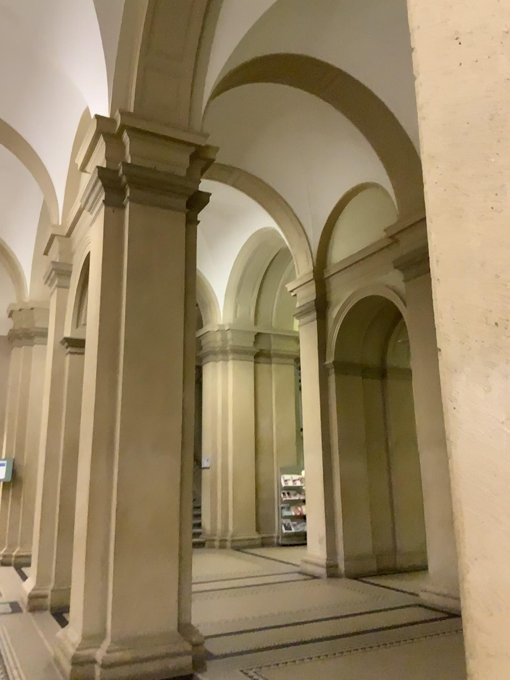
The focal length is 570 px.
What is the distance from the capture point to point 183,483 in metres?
4.91

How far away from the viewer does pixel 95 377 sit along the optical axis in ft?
16.0

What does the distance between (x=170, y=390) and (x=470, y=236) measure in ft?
12.5

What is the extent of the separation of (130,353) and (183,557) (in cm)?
180

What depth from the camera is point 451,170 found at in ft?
4.53

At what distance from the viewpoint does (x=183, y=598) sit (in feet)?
15.6

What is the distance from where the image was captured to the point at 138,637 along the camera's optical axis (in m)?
4.40

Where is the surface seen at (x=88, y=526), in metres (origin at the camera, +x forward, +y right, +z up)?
(4.57, -1.34, -1.56)

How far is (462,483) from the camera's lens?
4.17 feet

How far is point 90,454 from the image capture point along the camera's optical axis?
4.73m

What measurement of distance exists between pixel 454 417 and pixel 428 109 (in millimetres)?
805

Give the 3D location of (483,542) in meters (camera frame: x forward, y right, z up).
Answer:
(1.20, 0.49, -0.44)

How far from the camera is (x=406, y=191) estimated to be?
6.33 ft

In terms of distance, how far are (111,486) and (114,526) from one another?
0.31 m

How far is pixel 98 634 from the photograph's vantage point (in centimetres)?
436

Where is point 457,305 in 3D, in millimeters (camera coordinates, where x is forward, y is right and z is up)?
(1337, 480, 64)
